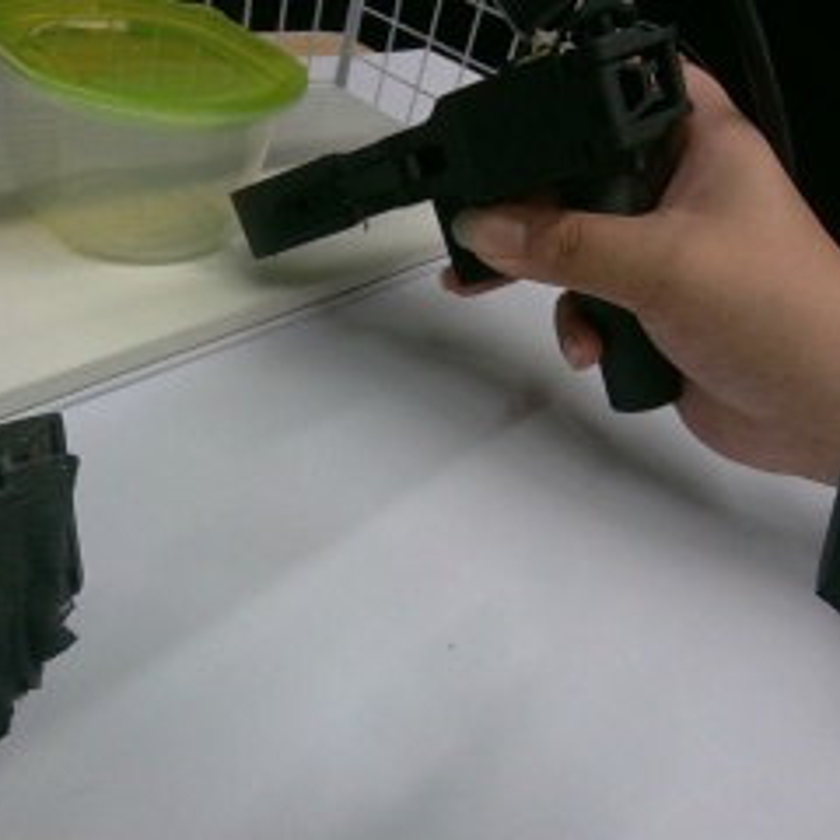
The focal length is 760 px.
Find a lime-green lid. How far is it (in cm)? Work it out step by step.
Location: (152, 61)
Endpoints: (8, 63), (299, 63)
Apparent size = 299 - 8 = 291 px
Physical size ~ 9.6 cm
Distance from the camera = focal length * physical size / apparent size = 760 * 9.6 / 291 = 25.1 cm
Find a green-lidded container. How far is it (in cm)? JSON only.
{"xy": [180, 148], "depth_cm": 23.8}
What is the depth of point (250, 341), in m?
0.272
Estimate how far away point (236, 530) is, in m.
0.208
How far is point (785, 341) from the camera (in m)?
0.203
